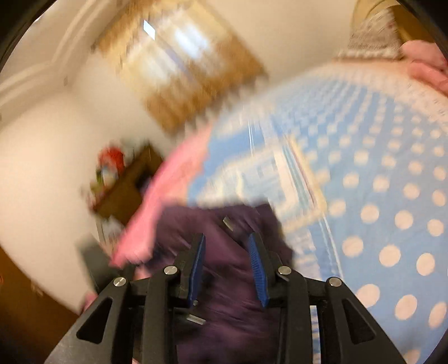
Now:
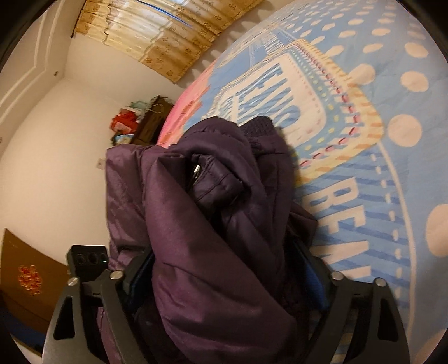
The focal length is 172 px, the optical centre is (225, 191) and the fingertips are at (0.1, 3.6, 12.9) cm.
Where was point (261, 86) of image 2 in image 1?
[260, 171]
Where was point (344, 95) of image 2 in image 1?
[310, 190]
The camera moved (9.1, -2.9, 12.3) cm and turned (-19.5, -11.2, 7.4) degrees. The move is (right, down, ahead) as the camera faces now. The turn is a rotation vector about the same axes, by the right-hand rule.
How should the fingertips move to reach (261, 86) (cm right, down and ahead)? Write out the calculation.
Match in image 1: (260, 171)
Lens distortion: too large to triangulate
Depth ≈ 23.9 cm
Right of the camera ≈ 5.8 cm
Down from the camera ≈ -17.2 cm
Offset = (right, down, depth) - fingertips = (5.8, -17.2, 23.9) - (0.1, 3.6, 12.9) = (5.7, -20.8, 11.0) cm
Would closing now pinch that exact spot? no
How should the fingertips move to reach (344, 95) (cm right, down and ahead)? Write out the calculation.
Match in image 1: (310, 190)
Lens distortion: too large to triangulate
Depth ≈ 11.2 cm
Right of the camera ≈ 11.0 cm
Down from the camera ≈ -8.9 cm
Offset = (right, down, depth) - fingertips = (11.0, -8.9, 11.2) - (0.1, 3.6, 12.9) = (10.9, -12.5, -1.7) cm
Would closing now pinch that exact spot? no
